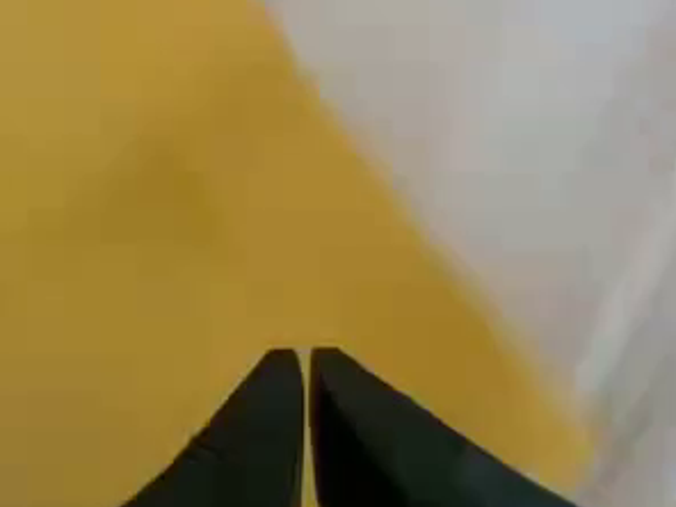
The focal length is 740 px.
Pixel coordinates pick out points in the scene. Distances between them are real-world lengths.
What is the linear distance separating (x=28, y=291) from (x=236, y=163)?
5.0 cm

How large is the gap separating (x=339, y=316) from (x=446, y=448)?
79mm

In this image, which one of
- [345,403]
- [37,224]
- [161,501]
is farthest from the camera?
[37,224]

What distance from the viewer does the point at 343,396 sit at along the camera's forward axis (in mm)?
88

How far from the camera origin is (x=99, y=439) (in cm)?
14.3

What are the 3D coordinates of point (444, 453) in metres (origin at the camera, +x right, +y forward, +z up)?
(0.010, 0.075, -0.020)

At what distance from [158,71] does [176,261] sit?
0.129 ft

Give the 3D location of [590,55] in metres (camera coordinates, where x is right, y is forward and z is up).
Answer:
(0.055, 0.175, 0.044)

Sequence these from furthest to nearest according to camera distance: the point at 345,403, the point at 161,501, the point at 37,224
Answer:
the point at 37,224
the point at 345,403
the point at 161,501

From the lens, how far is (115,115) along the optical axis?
0.146 metres

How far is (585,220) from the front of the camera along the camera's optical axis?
173 millimetres

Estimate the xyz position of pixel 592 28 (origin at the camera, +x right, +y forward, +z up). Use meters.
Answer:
(0.055, 0.176, 0.050)

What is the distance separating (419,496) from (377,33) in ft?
0.394

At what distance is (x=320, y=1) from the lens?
0.529 ft

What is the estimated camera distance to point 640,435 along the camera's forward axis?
0.174 meters

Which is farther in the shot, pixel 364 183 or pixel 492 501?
pixel 364 183

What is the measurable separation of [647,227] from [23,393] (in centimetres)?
13.9

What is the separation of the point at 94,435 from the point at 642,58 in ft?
0.477

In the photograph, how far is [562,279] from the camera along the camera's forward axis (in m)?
0.171

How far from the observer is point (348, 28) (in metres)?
0.162

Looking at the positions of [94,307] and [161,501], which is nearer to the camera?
[161,501]

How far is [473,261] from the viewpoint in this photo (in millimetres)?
167
